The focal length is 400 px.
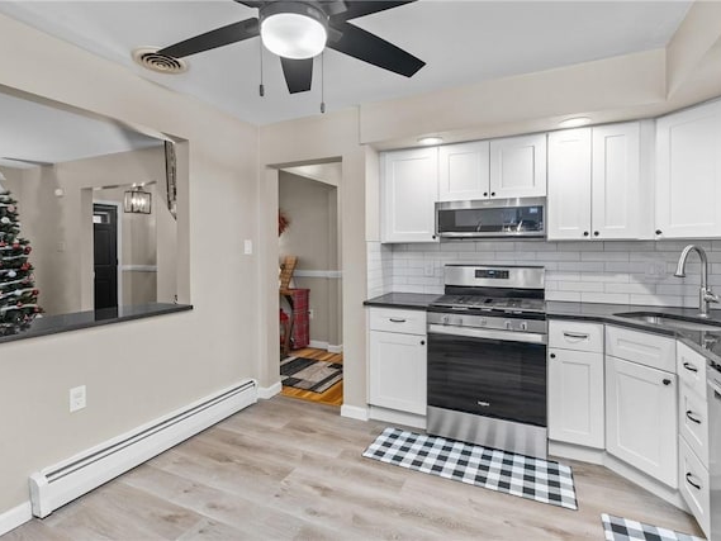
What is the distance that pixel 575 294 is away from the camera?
9.61ft

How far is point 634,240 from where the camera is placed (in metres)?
2.56

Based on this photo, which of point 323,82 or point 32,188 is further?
point 32,188

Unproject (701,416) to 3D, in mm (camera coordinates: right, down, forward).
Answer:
(1513, 646, 1751)

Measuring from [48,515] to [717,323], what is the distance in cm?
365

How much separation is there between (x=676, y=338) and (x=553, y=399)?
0.80m

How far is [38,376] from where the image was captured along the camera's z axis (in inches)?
80.3

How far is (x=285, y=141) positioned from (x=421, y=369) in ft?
7.30

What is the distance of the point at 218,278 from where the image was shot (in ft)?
10.6

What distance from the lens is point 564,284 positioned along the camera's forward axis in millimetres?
2964

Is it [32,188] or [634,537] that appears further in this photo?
[32,188]

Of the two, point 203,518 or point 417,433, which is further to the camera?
point 417,433

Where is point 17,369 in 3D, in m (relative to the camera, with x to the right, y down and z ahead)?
(-1.70, 0.49, 1.96)

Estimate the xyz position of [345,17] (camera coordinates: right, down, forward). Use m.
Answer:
(-0.06, -0.93, 1.45)

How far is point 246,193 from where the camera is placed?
11.4 ft

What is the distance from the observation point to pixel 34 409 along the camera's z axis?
2.02m

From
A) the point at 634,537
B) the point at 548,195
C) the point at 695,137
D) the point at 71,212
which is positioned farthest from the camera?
the point at 71,212

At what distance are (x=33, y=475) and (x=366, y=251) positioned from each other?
93.3 inches

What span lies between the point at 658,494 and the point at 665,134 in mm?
2046

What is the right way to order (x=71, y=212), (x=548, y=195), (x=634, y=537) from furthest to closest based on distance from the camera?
(x=71, y=212) → (x=548, y=195) → (x=634, y=537)

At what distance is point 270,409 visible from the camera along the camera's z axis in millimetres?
3338

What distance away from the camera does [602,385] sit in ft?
7.75

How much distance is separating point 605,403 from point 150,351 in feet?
9.52
